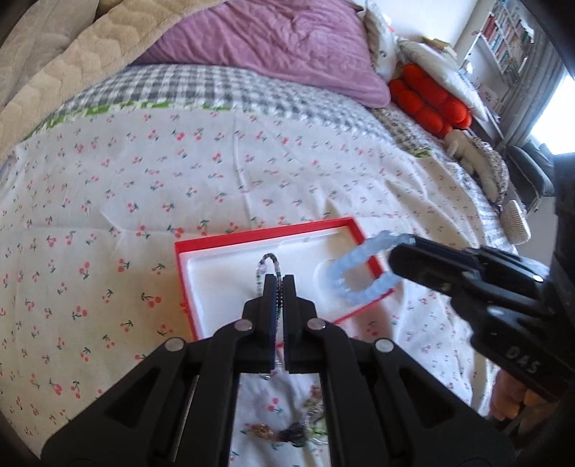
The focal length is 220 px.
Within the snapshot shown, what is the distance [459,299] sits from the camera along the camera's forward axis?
0.073 meters

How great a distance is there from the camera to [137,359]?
5.00 inches

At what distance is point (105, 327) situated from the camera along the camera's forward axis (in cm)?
12.9

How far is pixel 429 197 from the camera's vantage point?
16.13 inches

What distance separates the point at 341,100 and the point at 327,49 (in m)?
0.176

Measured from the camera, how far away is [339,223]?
8.82 inches

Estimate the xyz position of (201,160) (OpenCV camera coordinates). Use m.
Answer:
(-0.101, -0.088, 0.271)

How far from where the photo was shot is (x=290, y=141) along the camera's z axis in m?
0.331

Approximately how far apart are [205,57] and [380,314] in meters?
0.581

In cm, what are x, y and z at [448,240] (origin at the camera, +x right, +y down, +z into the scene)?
(33.4, 2.6, 33.9)

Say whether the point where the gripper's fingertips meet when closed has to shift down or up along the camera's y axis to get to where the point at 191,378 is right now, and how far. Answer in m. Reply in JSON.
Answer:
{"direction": "down", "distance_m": 0.020}

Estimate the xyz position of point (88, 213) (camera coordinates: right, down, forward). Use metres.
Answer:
(-0.197, -0.013, 0.168)

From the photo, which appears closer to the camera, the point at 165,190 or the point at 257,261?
the point at 257,261

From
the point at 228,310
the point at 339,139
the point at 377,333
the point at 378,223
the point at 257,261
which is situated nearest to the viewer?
the point at 228,310

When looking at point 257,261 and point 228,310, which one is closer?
point 228,310

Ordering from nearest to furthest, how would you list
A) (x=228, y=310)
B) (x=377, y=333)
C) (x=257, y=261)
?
(x=228, y=310)
(x=257, y=261)
(x=377, y=333)

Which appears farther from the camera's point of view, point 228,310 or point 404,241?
point 228,310

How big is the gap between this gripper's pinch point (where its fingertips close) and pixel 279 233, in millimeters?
69

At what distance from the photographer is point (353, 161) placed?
1.247 feet

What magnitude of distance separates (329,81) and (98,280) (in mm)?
648

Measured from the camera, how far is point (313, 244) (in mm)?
211

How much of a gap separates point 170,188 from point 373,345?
23.0cm

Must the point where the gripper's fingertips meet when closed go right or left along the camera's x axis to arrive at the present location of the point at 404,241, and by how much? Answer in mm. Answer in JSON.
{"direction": "right", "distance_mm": 72}

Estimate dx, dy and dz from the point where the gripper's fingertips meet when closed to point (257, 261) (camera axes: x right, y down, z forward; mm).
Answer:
(-17, -5, 53)

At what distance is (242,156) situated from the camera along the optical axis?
29.8 cm

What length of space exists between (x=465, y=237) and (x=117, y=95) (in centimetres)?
67.5

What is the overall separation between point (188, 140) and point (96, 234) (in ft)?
0.566
